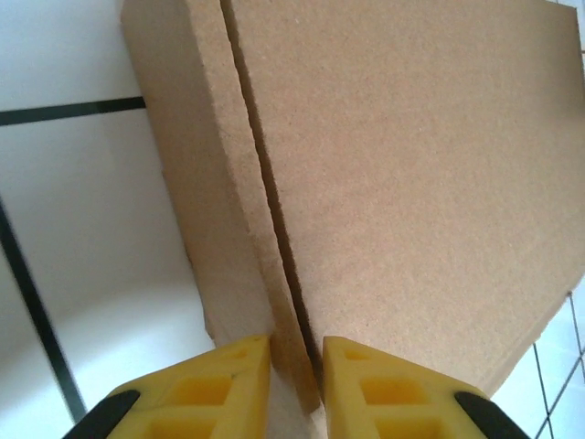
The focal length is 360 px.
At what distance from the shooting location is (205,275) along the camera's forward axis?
0.120 meters

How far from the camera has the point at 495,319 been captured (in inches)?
6.21

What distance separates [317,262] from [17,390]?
89 millimetres

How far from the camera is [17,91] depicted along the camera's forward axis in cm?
10.0

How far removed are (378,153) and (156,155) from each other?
0.246 ft

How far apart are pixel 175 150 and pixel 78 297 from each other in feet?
0.173

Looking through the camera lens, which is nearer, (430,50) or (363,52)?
(363,52)

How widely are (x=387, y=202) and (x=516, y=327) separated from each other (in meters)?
0.107

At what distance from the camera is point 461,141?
0.151m

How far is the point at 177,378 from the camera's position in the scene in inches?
2.73

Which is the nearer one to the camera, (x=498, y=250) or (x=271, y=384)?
(x=271, y=384)

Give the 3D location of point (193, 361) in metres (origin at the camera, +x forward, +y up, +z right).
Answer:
(0.076, -0.030, -0.021)

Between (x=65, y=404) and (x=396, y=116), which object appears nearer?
(x=65, y=404)

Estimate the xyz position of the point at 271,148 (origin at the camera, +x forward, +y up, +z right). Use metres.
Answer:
(0.093, 0.019, -0.005)

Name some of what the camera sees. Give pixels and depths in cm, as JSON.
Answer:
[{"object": "plain brown corrugated cardboard box", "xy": [411, 183], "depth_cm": 12.9}]

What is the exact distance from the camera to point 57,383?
103mm

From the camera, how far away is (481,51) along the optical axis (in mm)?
166

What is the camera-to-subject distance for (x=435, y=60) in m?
0.142
